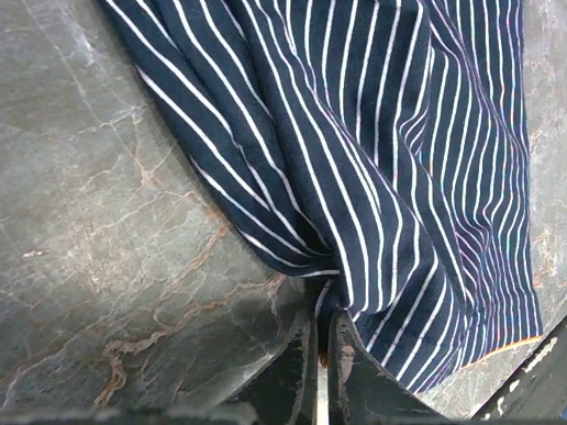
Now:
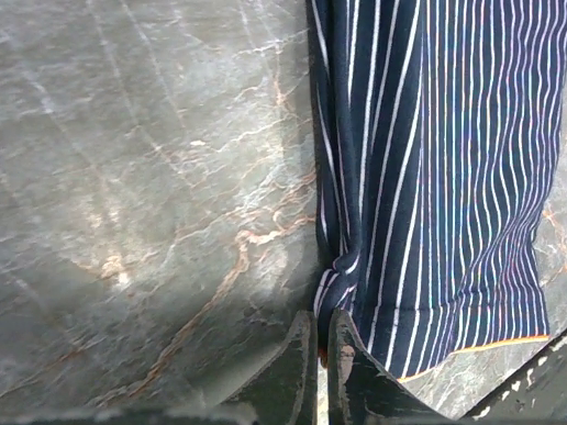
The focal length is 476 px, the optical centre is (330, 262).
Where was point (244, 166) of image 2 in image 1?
[104, 266]
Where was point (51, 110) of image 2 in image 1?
out of view
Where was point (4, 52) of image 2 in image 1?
out of view
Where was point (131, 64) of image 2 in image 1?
out of view
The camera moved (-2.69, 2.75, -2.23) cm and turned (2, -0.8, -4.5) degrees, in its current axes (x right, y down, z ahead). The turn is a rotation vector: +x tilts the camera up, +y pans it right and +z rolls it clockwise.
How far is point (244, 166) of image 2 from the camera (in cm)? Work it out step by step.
Match in image 1: (104, 266)
Lens distortion: small
With the camera's turn undone = (104, 266) rotated by (-2, 0.8, 4.5) degrees = (112, 265)
Disparity in x = 112 − 244 = -132 px
Pixels from centre = 112 − 330 = -218 px
Depth = (focal length × move right − pixels from centre × move ahead) ÷ disparity = (476 × (-2.69) − (-218) × (-2.23)) ÷ (-132) = (-1280.44 − 486.14) ÷ (-132) = -1766.58 ÷ (-132) = 13.4 cm
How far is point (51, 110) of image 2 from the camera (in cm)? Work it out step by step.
Match in image 1: out of view, so can't triangulate
Depth ≈ 9.9 cm
